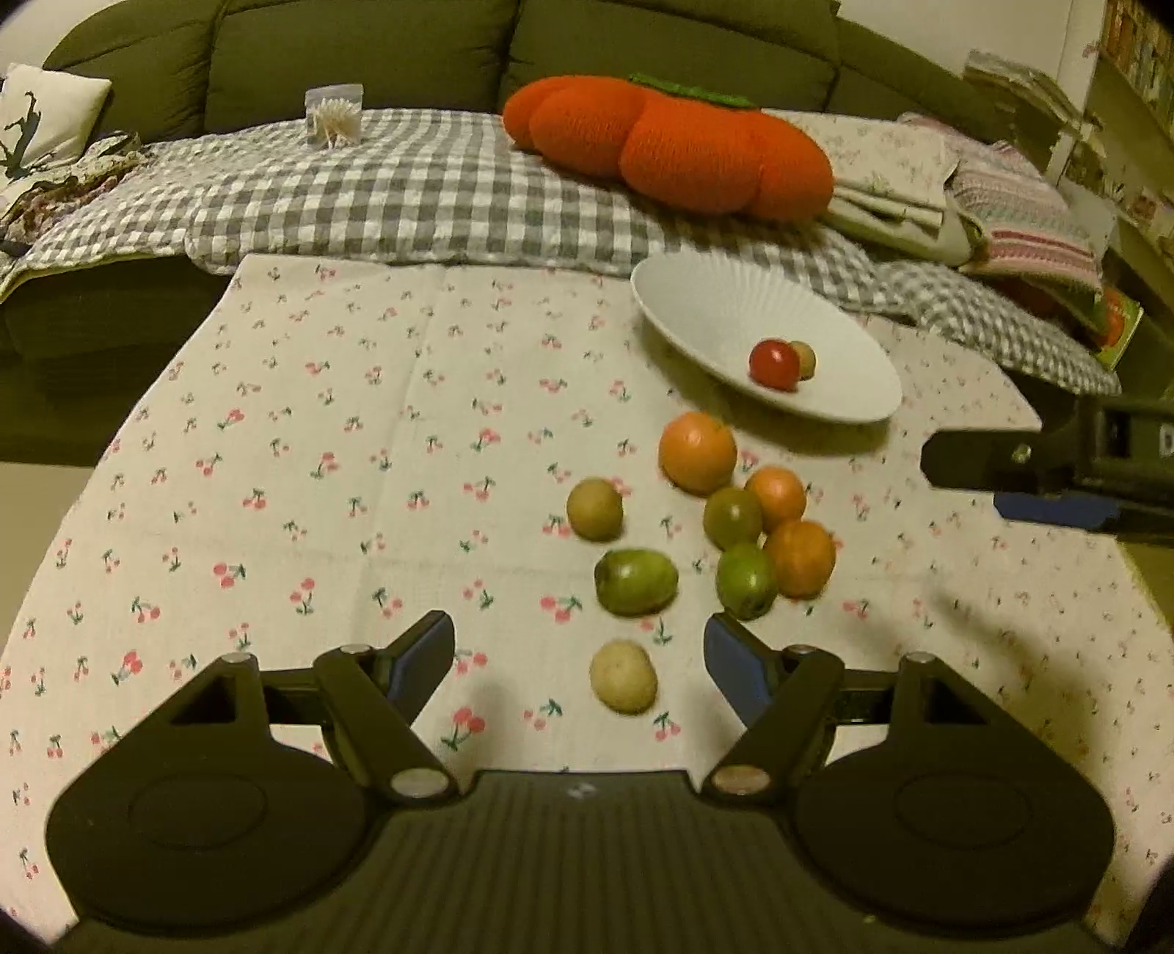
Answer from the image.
Which direction, right or left as seen in the image, should the brownish-yellow round fruit at column 800, row 551 be nudged to get it farther from the yellow-green fruit at column 593, row 505?
Answer:
right
From the camera's view, which side of the brownish-yellow round fruit at column 800, row 551 faces away from the yellow-green fruit at column 593, row 505, right or left, so a sideways reach there won't hit the yellow-green fruit at column 593, row 505?
Answer:
right
